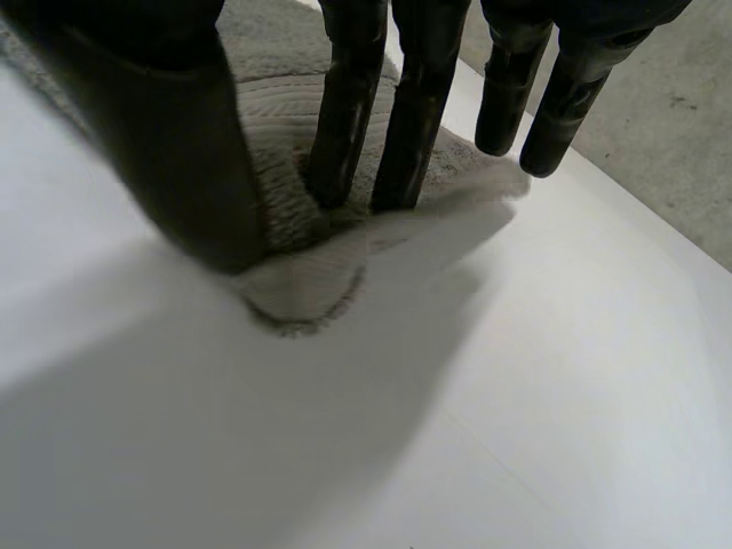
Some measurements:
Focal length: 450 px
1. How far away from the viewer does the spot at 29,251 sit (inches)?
6.6 in
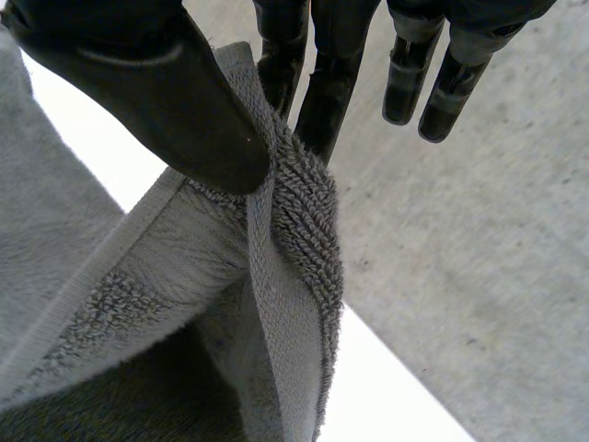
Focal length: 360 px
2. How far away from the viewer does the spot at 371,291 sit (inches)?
24.8 in
